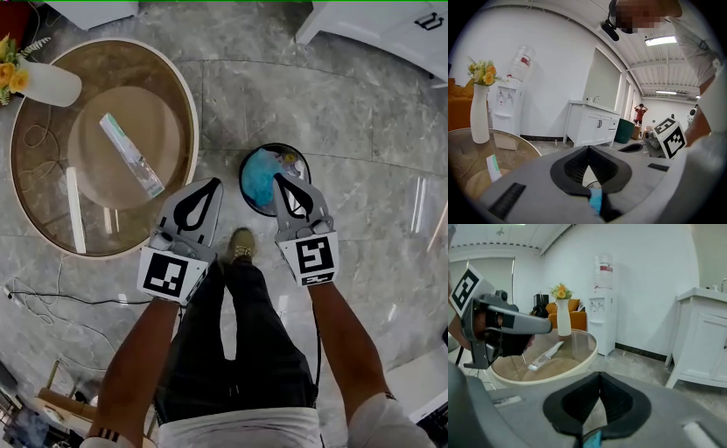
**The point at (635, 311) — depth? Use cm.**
97.7

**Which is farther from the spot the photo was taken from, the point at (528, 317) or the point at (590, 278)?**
point at (590, 278)

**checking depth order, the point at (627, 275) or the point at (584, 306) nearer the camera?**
point at (627, 275)

